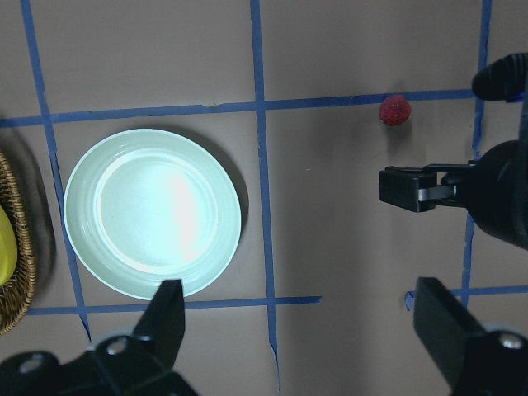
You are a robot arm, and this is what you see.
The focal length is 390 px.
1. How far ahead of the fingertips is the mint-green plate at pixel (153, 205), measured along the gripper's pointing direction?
28.3 cm
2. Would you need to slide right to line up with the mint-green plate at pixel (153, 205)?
No
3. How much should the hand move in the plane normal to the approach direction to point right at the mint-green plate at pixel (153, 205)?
15.4 cm to the left / 3.1 cm down
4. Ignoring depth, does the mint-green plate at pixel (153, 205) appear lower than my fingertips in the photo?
No
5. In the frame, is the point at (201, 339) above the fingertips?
No
